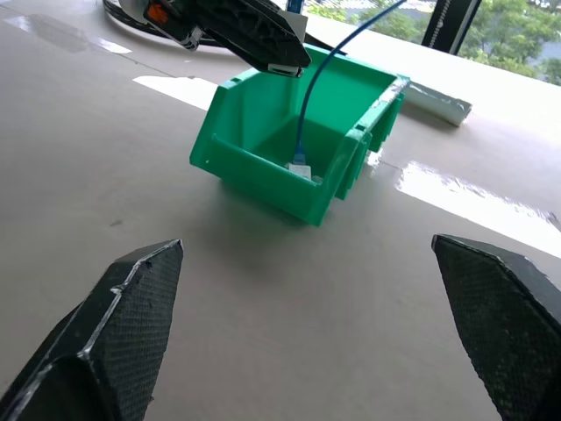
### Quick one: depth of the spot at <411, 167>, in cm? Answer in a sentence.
Along the camera's viewing axis, the spot at <411, 167> is 35.9 cm out.

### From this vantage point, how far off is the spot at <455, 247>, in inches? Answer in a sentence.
In camera coordinates, the spot at <455, 247> has a depth of 3.5 in.

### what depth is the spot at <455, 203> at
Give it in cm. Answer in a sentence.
Along the camera's viewing axis, the spot at <455, 203> is 32.4 cm out.

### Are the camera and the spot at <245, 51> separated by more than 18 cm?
Yep.

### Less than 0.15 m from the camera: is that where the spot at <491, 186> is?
Nope.

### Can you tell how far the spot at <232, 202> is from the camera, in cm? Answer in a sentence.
The spot at <232, 202> sits 28.8 cm from the camera.

